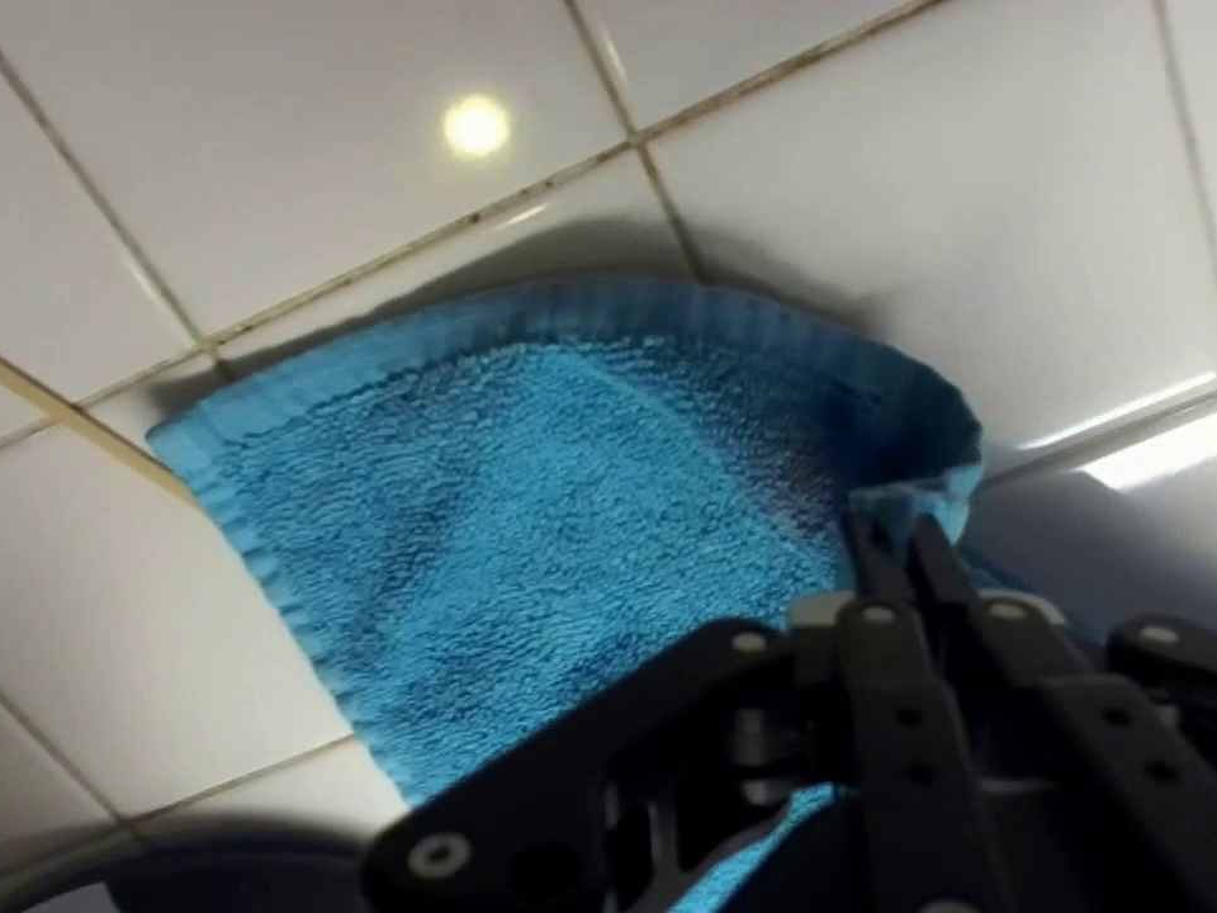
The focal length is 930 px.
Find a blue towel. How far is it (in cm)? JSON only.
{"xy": [516, 547], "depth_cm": 22.7}
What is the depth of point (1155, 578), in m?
0.253
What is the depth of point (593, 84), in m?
0.196
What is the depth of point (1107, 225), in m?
0.212
